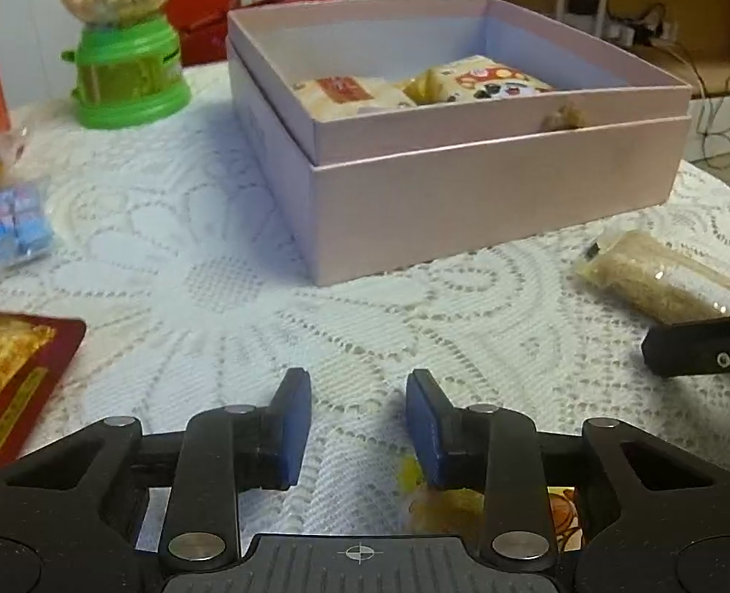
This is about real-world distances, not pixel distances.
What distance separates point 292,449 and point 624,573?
71 mm

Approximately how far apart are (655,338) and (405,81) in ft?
0.81

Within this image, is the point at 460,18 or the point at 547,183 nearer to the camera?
the point at 547,183

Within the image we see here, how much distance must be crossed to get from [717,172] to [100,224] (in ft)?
5.65

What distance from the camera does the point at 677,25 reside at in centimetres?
146.7

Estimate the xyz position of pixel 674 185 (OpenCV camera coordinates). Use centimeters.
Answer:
(18.3, -6.2, 28.2)

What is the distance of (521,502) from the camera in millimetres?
74

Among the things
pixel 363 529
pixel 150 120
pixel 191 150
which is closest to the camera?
pixel 363 529

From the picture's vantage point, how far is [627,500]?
69 millimetres

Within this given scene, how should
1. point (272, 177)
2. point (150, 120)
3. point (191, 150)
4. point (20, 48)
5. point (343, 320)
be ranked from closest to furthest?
point (343, 320) → point (272, 177) → point (191, 150) → point (150, 120) → point (20, 48)

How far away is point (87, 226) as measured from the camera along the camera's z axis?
0.24 meters

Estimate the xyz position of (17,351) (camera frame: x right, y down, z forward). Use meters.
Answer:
(-0.120, 0.021, 0.162)

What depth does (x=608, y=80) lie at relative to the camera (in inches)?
10.99

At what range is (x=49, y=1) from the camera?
48.5cm

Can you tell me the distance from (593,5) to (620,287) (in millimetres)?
1472

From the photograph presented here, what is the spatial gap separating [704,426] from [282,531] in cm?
13.9

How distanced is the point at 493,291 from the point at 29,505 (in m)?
0.18

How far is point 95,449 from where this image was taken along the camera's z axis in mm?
85

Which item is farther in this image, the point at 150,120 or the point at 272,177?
the point at 150,120

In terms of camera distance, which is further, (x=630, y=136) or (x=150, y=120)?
(x=150, y=120)

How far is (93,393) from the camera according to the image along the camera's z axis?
0.542 feet

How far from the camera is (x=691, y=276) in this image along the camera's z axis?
191mm

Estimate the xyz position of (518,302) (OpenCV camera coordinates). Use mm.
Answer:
(59, 3, 206)
